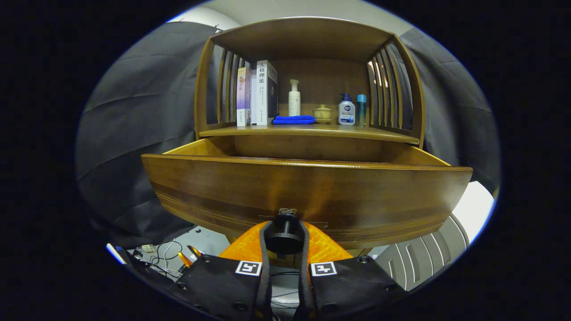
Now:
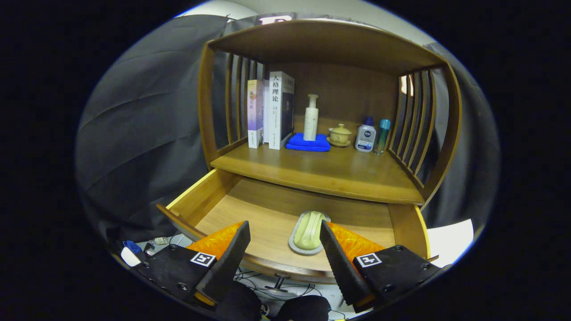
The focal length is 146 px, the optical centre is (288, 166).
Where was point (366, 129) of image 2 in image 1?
[346, 104]
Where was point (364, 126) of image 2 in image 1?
[343, 102]
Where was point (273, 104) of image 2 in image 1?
[260, 85]
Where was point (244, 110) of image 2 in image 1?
[233, 96]
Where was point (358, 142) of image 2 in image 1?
[341, 117]
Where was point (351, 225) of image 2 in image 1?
hidden
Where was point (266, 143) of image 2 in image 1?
[254, 124]
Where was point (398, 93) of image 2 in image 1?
[369, 76]
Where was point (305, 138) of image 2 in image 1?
[290, 116]
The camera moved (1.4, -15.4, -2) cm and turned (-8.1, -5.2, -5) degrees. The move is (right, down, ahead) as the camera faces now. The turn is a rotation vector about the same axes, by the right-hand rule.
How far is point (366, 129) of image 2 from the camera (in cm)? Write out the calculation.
In image 1: (346, 104)
Lens distortion: too large to triangulate
Depth by eye ≈ 40.9 cm
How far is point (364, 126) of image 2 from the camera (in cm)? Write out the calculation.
In image 1: (343, 102)
Lens distortion: too large to triangulate
Depth by eye ≈ 41.4 cm
